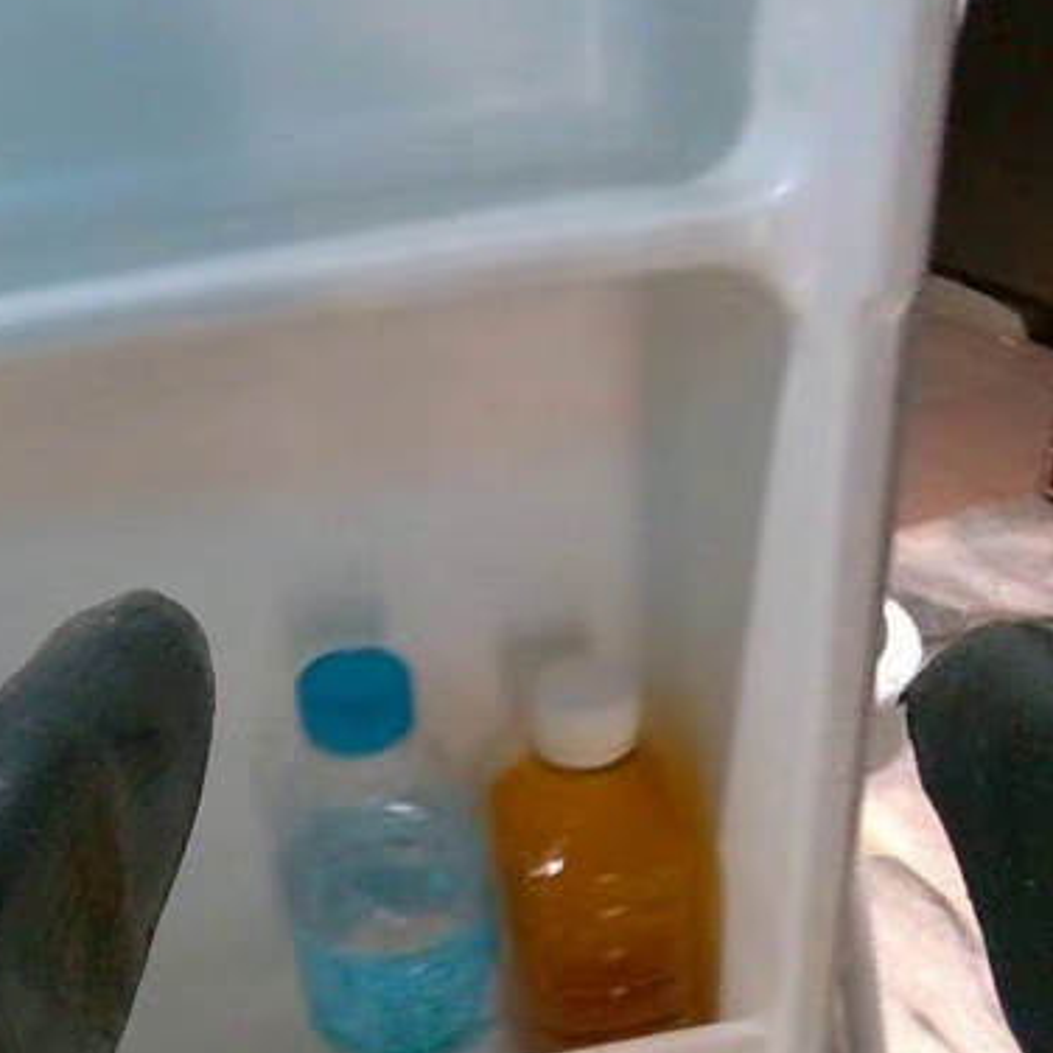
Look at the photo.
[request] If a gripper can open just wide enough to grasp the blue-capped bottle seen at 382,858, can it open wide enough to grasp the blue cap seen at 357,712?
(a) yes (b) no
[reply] a
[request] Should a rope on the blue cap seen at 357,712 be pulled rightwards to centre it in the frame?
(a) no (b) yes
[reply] b
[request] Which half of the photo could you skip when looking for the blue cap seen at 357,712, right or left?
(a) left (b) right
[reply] b
